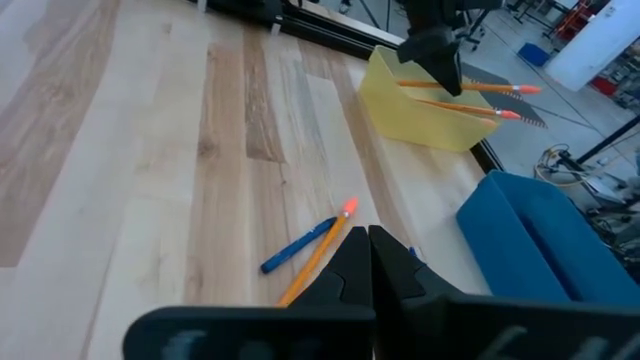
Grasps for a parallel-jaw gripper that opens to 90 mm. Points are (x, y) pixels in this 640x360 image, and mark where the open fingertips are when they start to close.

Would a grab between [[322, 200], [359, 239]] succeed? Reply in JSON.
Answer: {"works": true}

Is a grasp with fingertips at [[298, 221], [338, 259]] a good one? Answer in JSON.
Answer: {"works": true}

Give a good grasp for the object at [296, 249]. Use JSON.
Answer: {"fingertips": [[303, 220], [338, 254]]}

